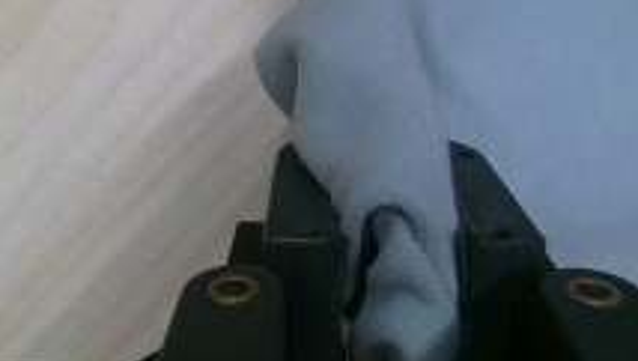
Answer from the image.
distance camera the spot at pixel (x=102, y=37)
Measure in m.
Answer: about 0.142 metres
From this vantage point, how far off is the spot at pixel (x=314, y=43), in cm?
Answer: about 9.3 centimetres
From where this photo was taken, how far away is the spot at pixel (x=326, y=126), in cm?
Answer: about 9.0 centimetres
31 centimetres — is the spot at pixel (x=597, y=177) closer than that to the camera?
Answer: yes
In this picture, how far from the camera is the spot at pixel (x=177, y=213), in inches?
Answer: about 5.3 inches
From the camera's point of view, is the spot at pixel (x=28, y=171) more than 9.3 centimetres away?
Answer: yes
